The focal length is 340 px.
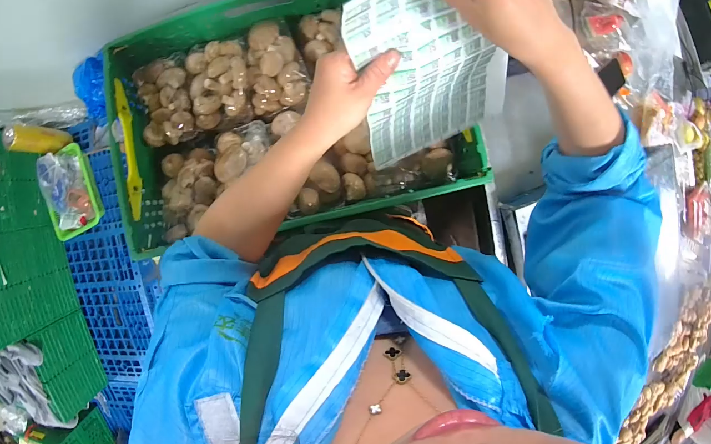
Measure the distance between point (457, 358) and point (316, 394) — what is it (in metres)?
0.088

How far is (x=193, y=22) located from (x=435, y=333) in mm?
622

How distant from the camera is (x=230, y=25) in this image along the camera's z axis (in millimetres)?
543

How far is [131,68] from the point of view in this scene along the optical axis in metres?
0.500

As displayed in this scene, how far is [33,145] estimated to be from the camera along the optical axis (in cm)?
91.9

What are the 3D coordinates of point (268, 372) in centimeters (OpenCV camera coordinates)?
(-5.5, 10.3, 20.9)

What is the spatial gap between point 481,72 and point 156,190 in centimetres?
60.7

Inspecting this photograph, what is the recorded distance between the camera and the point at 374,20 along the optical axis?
0.755 feet

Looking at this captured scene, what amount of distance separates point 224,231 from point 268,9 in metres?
0.457

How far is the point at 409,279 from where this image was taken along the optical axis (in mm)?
275

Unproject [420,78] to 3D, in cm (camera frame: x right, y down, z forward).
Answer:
(6.3, -13.1, 29.4)

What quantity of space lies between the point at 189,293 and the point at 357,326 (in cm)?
16.7

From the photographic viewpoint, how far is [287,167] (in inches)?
11.76

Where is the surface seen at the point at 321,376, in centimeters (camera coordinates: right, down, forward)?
(-1.8, 9.4, 19.2)

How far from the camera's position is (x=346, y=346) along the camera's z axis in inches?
8.31

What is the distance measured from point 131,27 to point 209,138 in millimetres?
474

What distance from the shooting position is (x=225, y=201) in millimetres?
316

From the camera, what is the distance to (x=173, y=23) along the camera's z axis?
0.471 m
